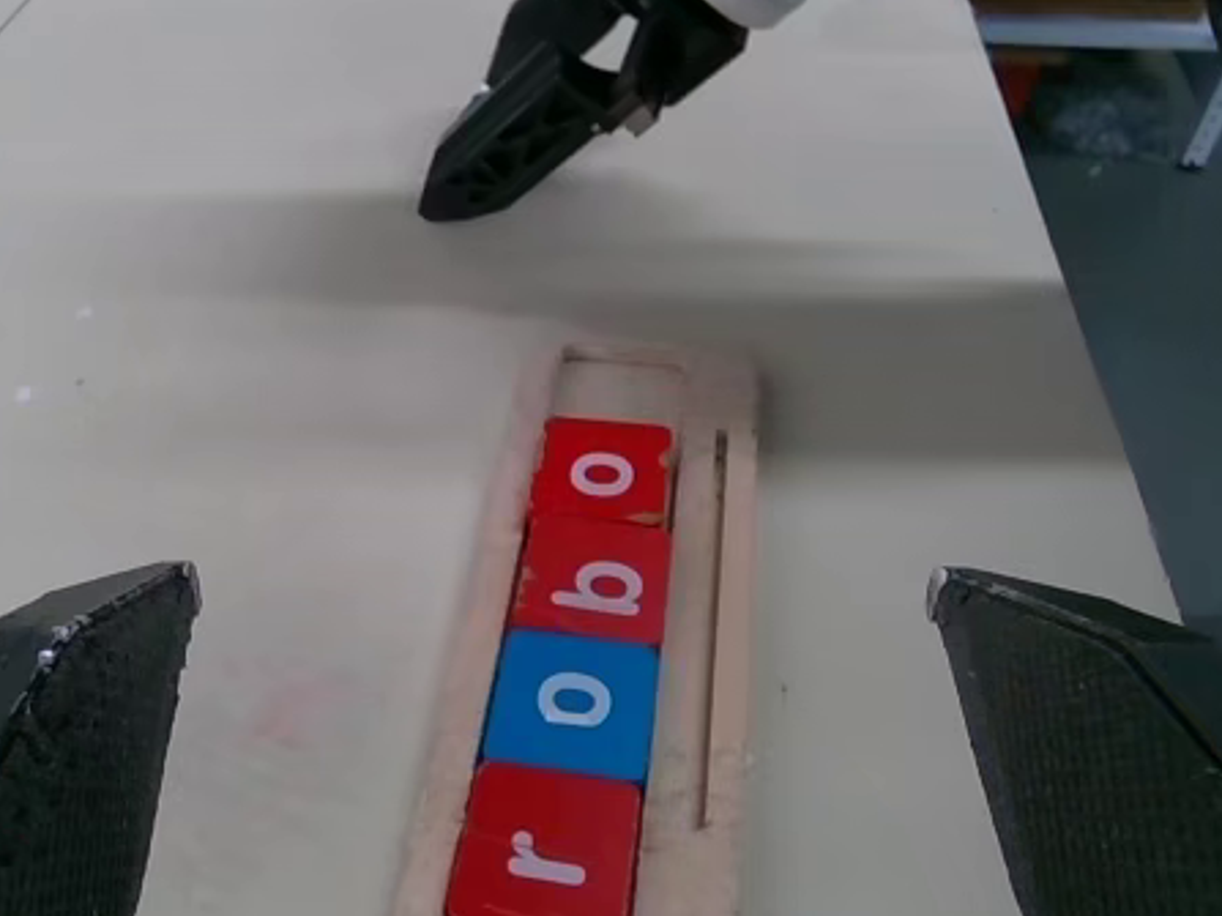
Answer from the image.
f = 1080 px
need width of the blue block at (572, 701)
Roughly is fine.

3 cm

Estimate depth: the red block at (542, 873). Roughly is fine.

19 cm

Find the distance between the blue block at (572, 701) and the camera. Roughly is fine.

21 cm

